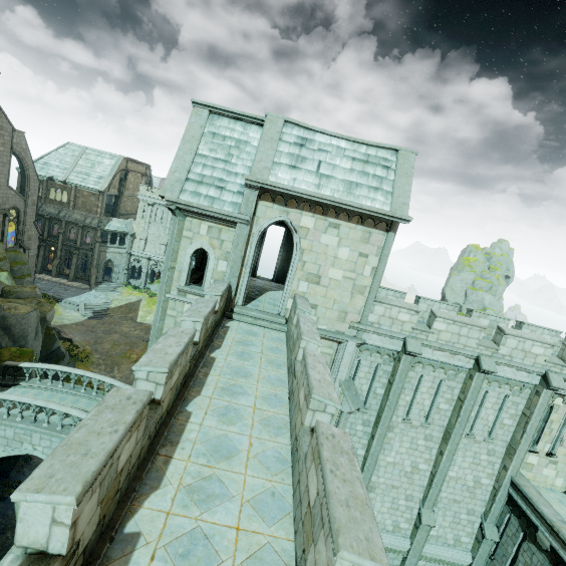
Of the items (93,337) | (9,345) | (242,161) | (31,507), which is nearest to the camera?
(31,507)

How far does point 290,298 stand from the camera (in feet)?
47.0

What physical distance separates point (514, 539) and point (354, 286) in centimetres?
1384

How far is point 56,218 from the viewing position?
47131mm

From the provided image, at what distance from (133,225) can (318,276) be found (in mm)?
46487

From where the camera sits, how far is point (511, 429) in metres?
16.1

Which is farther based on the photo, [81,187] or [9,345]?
[81,187]

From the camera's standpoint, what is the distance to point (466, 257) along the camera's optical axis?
183 feet

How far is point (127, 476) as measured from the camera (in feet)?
16.9

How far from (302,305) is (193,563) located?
8.86m

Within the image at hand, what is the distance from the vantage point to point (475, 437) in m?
16.0

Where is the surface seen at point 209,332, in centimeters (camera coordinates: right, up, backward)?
(-245, -161, -1067)

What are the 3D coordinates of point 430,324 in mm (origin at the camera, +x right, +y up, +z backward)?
(6681, -1849, -14881)

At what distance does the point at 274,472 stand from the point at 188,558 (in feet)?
7.23

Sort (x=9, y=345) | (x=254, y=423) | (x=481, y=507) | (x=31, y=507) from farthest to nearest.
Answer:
(x=9, y=345), (x=481, y=507), (x=254, y=423), (x=31, y=507)

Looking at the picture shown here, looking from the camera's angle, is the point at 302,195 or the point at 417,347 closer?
the point at 302,195

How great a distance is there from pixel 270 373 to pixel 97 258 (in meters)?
48.4

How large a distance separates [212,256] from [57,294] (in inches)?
1624

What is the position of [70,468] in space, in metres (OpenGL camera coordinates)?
(-2.44, -2.12, -3.75)

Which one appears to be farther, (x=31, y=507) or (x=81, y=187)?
(x=81, y=187)

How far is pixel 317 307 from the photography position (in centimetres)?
1442

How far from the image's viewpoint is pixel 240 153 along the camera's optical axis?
13987 millimetres

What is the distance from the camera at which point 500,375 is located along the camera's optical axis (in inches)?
597
